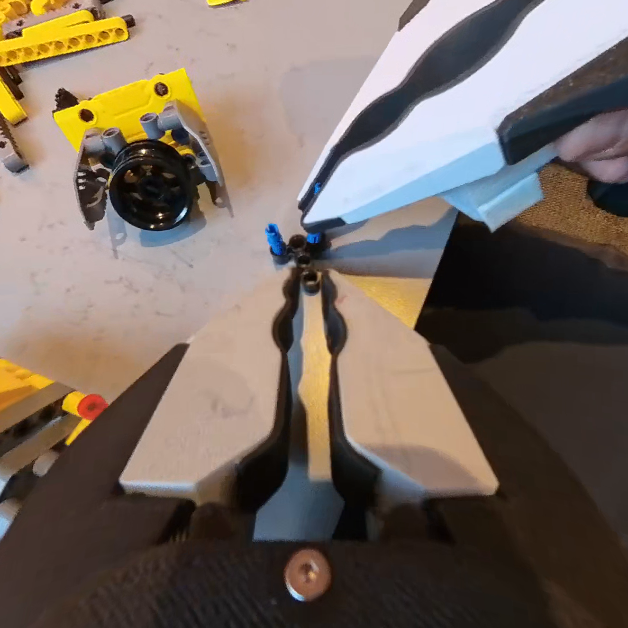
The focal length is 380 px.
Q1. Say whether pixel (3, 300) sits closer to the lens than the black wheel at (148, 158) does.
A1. No

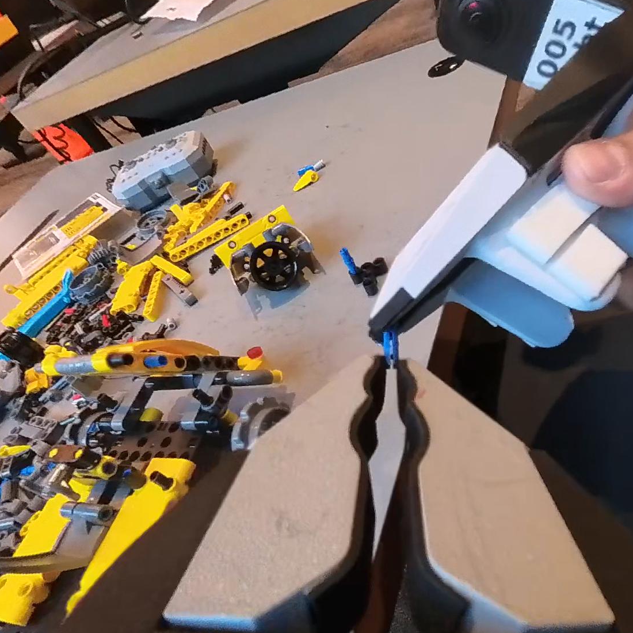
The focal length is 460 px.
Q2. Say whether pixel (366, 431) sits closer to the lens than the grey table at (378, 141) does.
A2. Yes

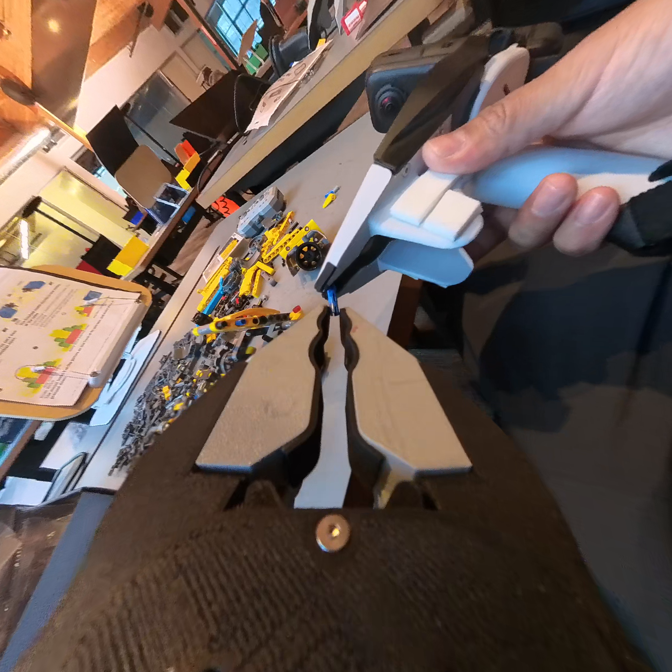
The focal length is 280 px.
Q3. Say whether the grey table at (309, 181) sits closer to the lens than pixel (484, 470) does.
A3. No

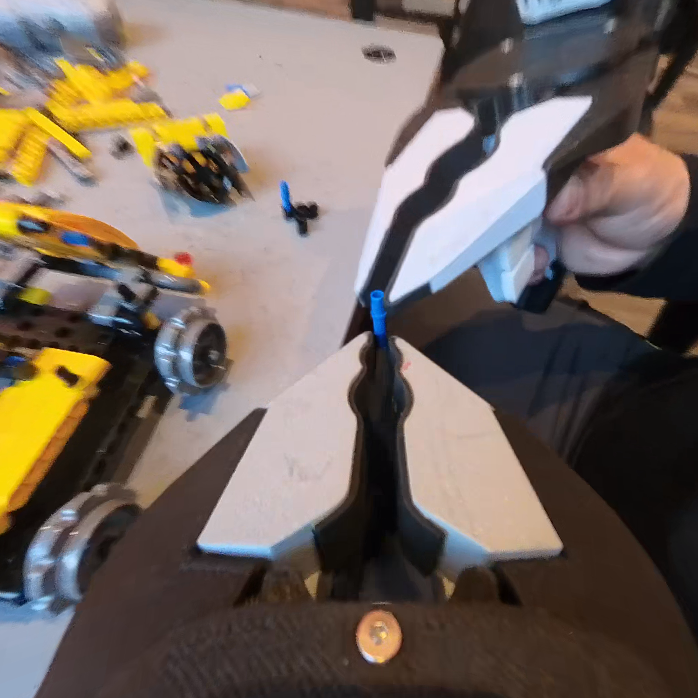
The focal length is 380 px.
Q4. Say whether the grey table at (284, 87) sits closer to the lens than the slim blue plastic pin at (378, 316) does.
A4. No

